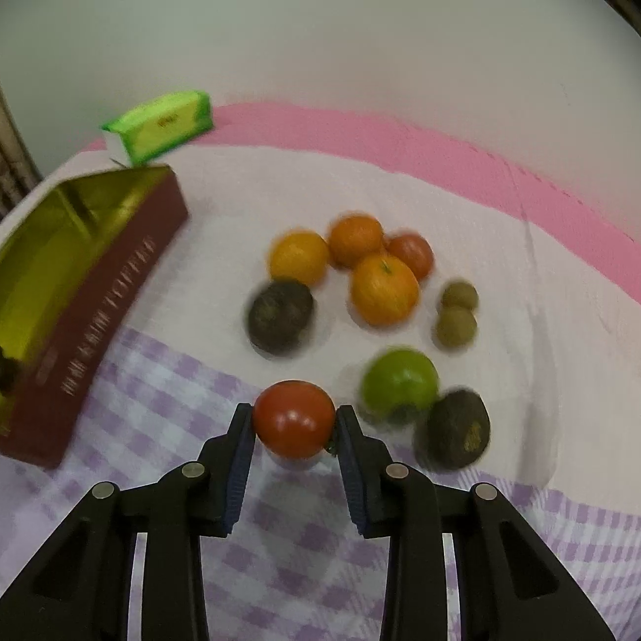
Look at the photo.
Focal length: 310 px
Operator: To slide the red tomato seen at column 293, row 412 horizontally in the image until it touches the green tomato seen at column 403, row 379, which way does the red tomato seen at column 293, row 412 move, left or right?
Robot: right
Operator: Reading the image from its left edge, does the green tomato seen at column 403, row 379 come later than the red tomato seen at column 293, row 412?
Robot: yes
